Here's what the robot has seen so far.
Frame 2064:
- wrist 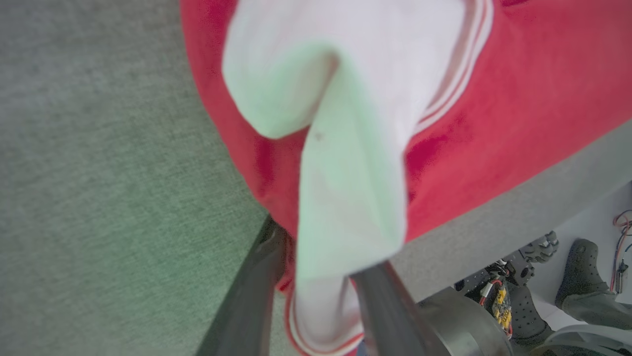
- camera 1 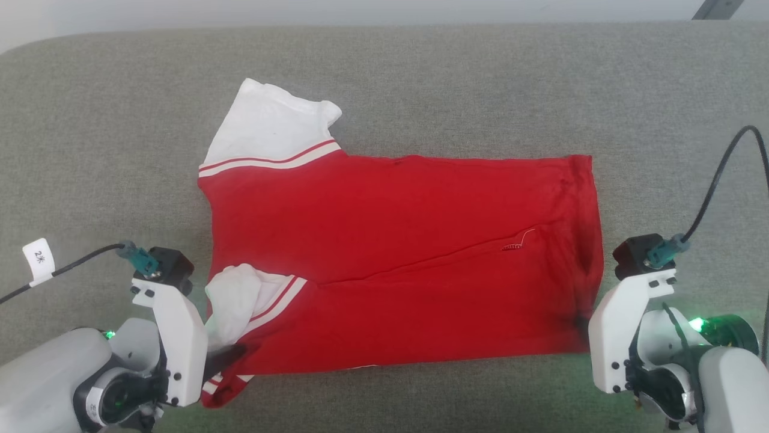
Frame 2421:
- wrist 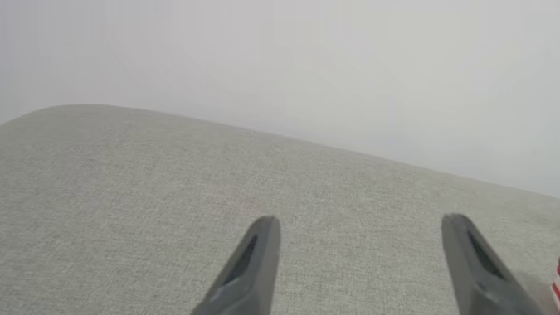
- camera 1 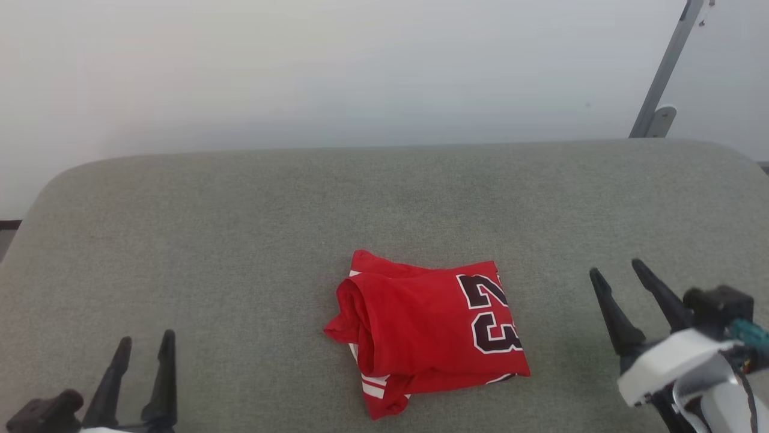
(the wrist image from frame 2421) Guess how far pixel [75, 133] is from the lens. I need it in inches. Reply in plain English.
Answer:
Along the camera's viewing axis, pixel [75, 133] is 17.4 inches out.
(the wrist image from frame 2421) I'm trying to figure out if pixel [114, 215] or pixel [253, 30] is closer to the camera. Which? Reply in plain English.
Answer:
Looking at pixel [114, 215] and pixel [253, 30], what sits nearer the lens is pixel [114, 215].
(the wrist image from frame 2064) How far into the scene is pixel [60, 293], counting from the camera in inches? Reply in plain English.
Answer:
The camera sees pixel [60, 293] at a depth of 3.7 inches.
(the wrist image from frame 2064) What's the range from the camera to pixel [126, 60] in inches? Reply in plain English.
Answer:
Along the camera's viewing axis, pixel [126, 60] is 3.2 inches out.
